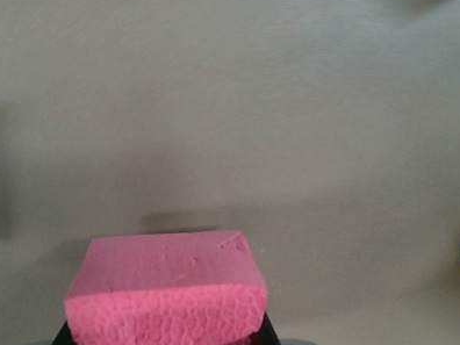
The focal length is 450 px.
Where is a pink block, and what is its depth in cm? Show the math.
Pixel: (165, 309)
Edge pixels: (71, 329), (257, 329)
Apparent size = 257 - 71 = 186 px
True size ~ 5.2 cm
Depth = focal length * true size / apparent size = 450 * 5.2 / 186 = 12.6 cm
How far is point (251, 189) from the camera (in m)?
0.210
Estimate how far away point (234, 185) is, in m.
0.210
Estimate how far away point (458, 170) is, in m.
0.216
